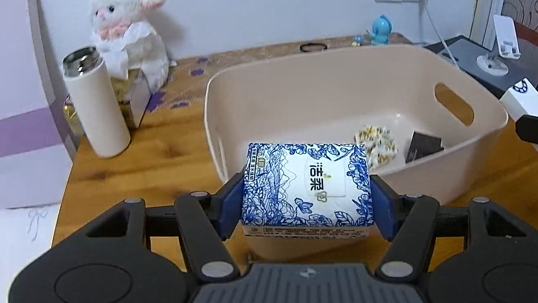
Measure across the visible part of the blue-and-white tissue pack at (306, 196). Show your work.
True size ≈ 4.6 cm
Edge pixels: (306, 144), (307, 239)
Size in pixels = sqrt((307 - 306)^2 + (239 - 144)^2) = 95 px
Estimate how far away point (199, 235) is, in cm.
7.3
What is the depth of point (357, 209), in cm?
12.8
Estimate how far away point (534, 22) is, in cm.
68.9
